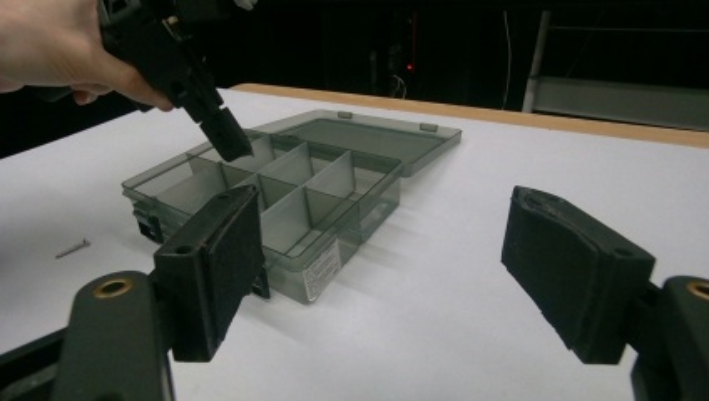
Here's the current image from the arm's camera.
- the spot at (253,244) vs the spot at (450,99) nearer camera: The spot at (253,244)
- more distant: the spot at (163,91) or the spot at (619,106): The spot at (619,106)
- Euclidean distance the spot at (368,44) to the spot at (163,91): 1.515 metres
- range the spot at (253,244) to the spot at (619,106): 1.728 metres
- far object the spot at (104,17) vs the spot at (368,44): The spot at (368,44)
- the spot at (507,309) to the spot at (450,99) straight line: 1.743 metres
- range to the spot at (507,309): 0.213 metres
